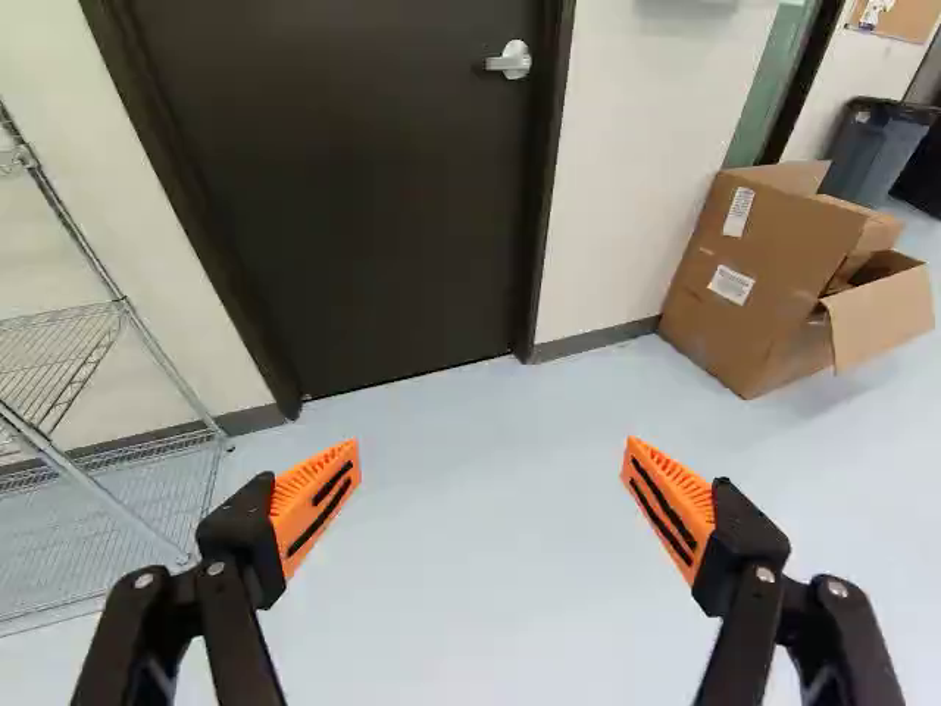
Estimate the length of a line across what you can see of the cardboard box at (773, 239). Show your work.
True size ≈ 81.5 cm
Edge pixels: (751, 167), (815, 372)
Size in pixels = √((815 − 751)² + (372 − 167)²) = 215 px
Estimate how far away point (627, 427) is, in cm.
119.6
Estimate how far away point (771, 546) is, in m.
0.11
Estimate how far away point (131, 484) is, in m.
1.06
